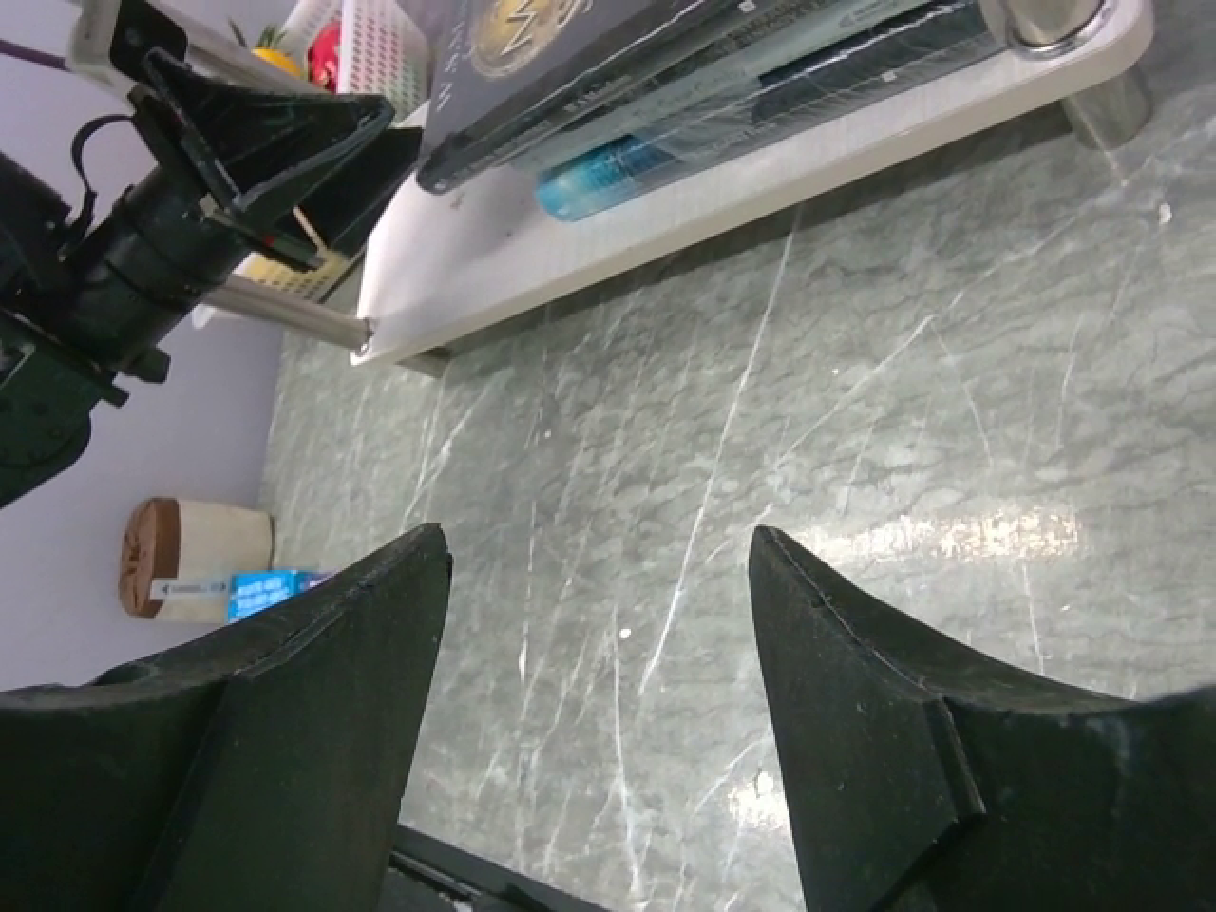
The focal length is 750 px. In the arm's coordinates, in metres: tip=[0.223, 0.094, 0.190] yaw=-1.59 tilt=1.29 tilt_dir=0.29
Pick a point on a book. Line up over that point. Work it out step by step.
Book: pixel (525, 65)
Going straight down, the gripper lands at: (980, 601)
Error right in the picture ≈ -0.086 m
Error up in the picture ≈ 0.201 m
Picture right, in the arm's axes = (cos(yaw), sin(yaw)) = (cos(-1.59), sin(-1.59)) = (-0.019, -1.000)
Picture up, in the arm's axes = (-sin(yaw), cos(yaw)) = (1.000, -0.019)
Move = error right · picture right + error up · picture up = -0.086 · (-0.019, -1.000) + 0.201 · (1.000, -0.019) = (0.203, 0.082) m
Goal = tip + move = (0.223, 0.094) + (0.203, 0.082) = (0.426, 0.176) m
Length of the move = √(0.203² + 0.082²) = 0.219 m
Lined up before the move (within 0.02 m)? 0.219 ≥ 0.02, so no
